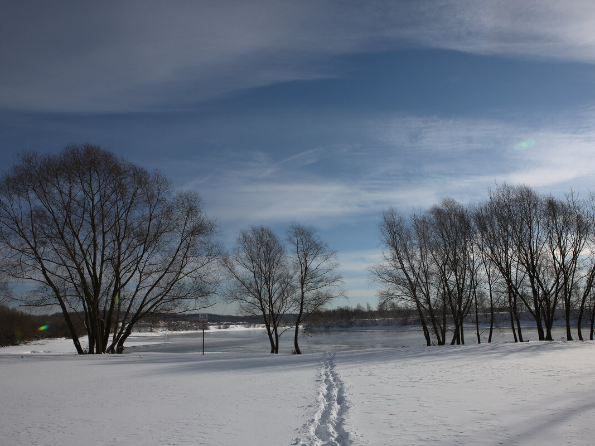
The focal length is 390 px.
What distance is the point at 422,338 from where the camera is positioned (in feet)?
131

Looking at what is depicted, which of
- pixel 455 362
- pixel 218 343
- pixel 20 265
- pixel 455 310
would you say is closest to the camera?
pixel 455 362

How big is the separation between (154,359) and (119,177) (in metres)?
10.3

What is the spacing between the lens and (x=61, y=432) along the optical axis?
5.97m

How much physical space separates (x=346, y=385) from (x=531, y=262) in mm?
22414

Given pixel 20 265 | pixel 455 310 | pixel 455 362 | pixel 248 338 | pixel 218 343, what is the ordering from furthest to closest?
1. pixel 248 338
2. pixel 218 343
3. pixel 455 310
4. pixel 20 265
5. pixel 455 362

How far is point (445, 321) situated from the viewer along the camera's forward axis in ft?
88.5

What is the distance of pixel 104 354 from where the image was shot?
2129cm

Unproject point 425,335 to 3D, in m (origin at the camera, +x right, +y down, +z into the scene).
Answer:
(9.10, 8.02, 27.46)

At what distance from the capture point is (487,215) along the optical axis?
27.8m

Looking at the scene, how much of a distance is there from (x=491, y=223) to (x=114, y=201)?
81.2 feet

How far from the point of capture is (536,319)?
86.9 ft

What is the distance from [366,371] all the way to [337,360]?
396 centimetres

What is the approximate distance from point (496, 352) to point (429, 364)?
5626 mm

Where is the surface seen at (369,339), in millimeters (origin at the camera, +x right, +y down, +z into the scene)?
(8320, 13350, 44397)

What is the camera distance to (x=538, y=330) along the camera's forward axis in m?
26.7

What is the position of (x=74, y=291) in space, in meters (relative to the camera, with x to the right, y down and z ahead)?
(-12.08, 3.70, 20.96)

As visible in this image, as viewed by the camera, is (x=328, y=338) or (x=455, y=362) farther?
(x=328, y=338)

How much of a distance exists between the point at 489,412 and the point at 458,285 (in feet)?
71.0

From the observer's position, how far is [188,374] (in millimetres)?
12713

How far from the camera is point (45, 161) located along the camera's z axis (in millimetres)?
20871

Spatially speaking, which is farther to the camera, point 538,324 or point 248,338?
point 248,338

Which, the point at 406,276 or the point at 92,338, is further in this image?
the point at 406,276
